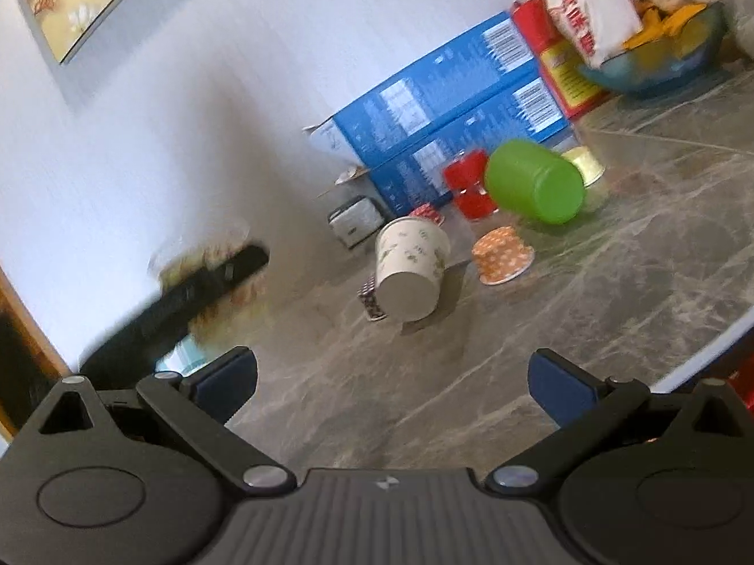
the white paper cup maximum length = 97 millimeters.
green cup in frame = True.
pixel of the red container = (x=469, y=192)
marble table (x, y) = (x=655, y=269)
